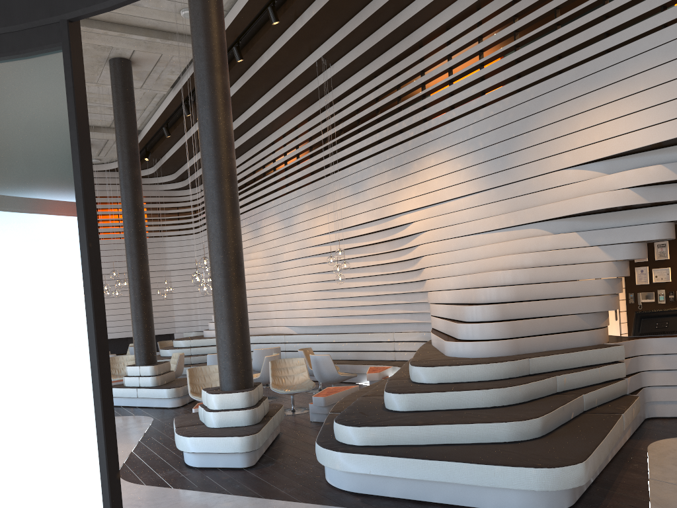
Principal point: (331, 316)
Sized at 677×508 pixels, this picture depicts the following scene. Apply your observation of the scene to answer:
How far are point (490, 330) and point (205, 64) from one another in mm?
4109

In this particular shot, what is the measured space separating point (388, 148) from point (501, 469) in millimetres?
6536

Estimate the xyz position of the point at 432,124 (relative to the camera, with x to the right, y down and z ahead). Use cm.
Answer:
(145, -276, 835)

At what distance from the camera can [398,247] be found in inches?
379

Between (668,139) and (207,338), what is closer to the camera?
(668,139)

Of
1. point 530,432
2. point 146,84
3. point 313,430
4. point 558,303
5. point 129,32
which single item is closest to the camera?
point 530,432

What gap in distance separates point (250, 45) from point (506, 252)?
19.2 feet

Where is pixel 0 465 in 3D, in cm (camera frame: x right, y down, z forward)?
(-99, 44, 174)

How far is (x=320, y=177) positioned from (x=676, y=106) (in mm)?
6800

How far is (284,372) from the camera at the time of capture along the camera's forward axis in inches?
349

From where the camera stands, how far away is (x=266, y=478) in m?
5.45

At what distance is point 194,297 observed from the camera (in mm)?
18228

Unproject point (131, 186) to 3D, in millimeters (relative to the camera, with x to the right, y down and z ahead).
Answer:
(-3443, -2243, 10044)

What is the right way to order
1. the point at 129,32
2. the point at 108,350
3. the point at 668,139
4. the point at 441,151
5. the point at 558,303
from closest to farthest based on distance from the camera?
1. the point at 108,350
2. the point at 668,139
3. the point at 558,303
4. the point at 441,151
5. the point at 129,32

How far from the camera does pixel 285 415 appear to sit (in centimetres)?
838

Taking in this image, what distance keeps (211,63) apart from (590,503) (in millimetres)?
5513

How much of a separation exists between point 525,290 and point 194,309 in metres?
13.5

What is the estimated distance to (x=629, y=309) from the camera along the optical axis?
358 inches

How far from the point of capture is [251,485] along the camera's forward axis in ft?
17.3

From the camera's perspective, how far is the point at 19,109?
1689 millimetres

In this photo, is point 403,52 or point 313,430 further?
point 403,52

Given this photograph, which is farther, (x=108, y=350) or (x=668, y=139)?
(x=668, y=139)

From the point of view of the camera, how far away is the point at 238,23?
8968 millimetres
